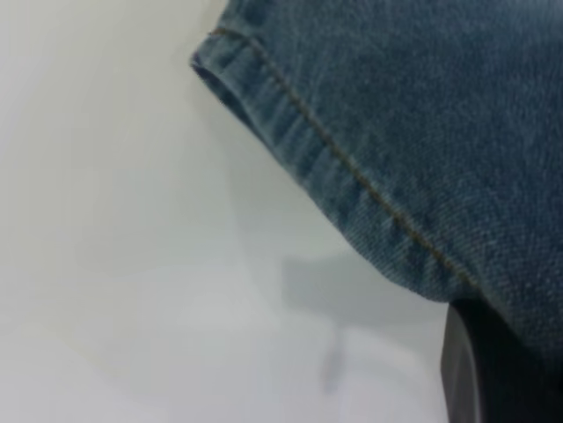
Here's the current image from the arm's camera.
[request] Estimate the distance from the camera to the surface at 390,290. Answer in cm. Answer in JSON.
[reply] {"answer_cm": 21.2}
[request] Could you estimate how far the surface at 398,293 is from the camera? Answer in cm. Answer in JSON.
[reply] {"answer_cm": 21.1}
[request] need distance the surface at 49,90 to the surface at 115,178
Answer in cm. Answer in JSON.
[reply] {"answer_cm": 4.6}
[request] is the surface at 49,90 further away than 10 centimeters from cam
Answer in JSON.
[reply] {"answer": true}
